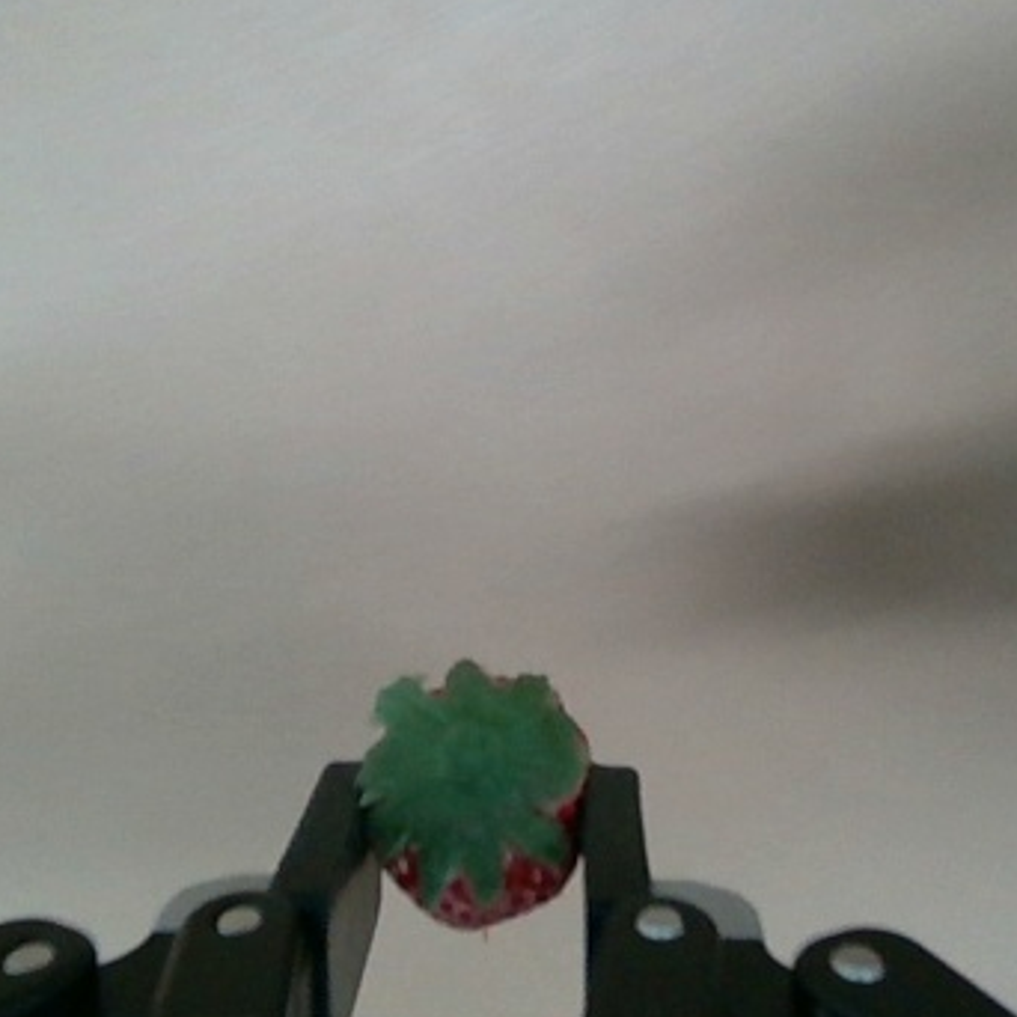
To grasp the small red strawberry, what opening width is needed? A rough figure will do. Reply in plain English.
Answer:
The small red strawberry is approximately 28 millimetres in width.
